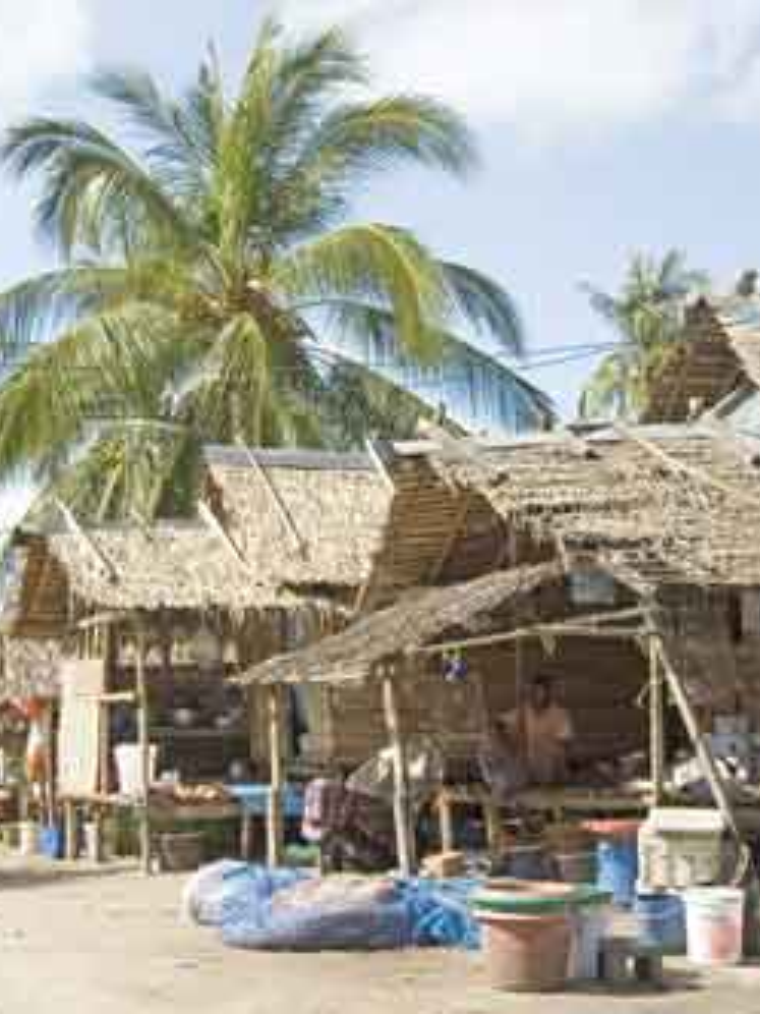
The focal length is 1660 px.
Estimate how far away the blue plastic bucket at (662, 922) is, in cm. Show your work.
Opposite edges: (663, 893), (663, 951)
Actual span: about 33.2 cm
Span in pixels = 951 - 893 = 58 px
Depth = focal length * actual span / span in pixels = 1660 * 33.2 / 58 = 950.2 cm
